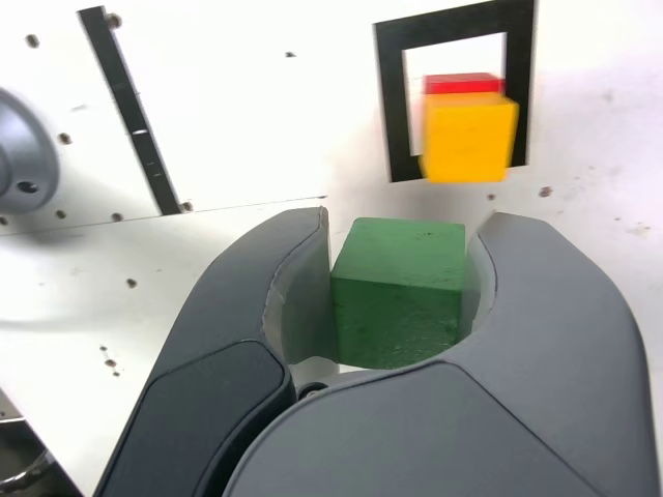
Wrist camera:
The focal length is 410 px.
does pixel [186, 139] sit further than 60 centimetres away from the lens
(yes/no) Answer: no
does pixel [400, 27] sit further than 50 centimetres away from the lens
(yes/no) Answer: no
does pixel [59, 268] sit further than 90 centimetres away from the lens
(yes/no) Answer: no
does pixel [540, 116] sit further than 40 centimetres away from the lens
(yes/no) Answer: no
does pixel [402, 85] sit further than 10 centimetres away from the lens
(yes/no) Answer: yes
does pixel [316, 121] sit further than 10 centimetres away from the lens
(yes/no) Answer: yes
